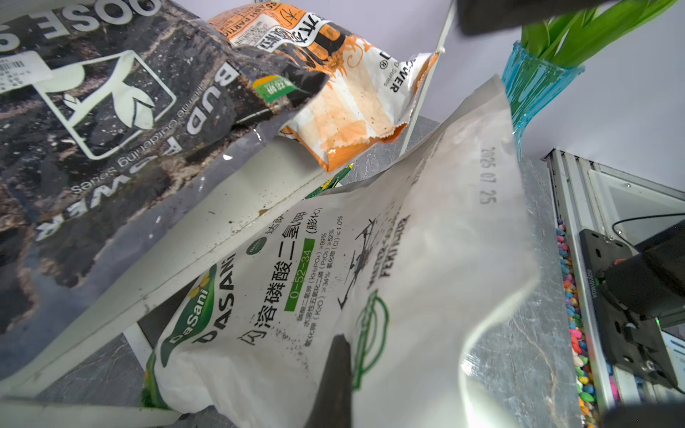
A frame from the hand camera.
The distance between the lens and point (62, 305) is 3.4 inches.
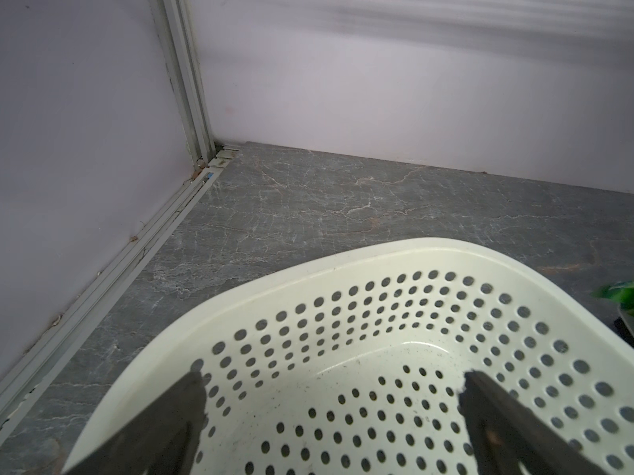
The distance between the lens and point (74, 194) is 11.2 inches.
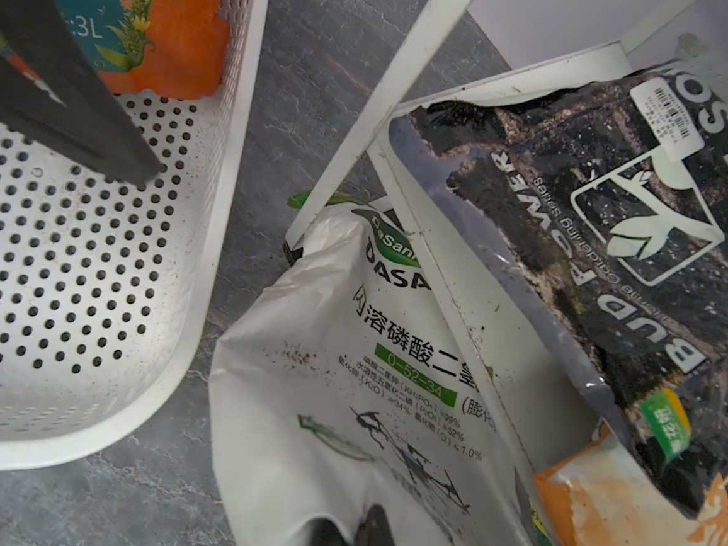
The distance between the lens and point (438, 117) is 7.6 inches.
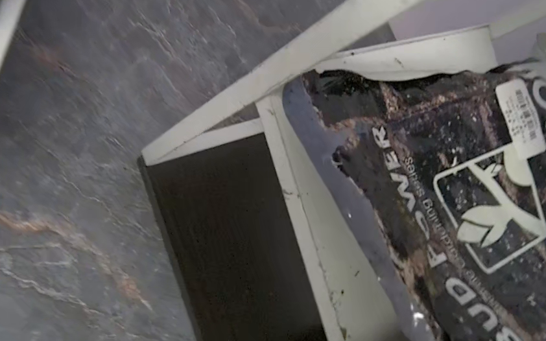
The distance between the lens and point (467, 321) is 7.1 inches.
